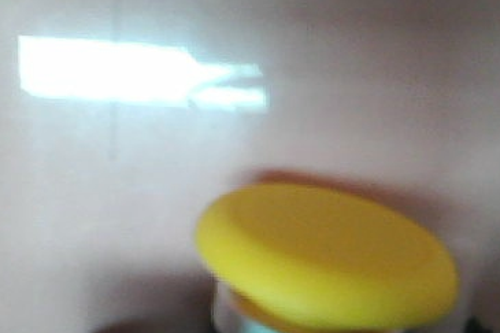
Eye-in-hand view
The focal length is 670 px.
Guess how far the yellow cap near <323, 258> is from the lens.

approx. 8.6 cm

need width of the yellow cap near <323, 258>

approx. 3.7 cm

